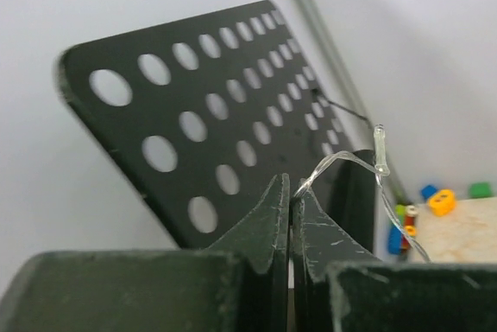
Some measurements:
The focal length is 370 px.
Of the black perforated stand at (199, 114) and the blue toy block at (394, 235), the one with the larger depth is the blue toy block.
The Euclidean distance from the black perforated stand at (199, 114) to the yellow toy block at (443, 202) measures 0.762 m.
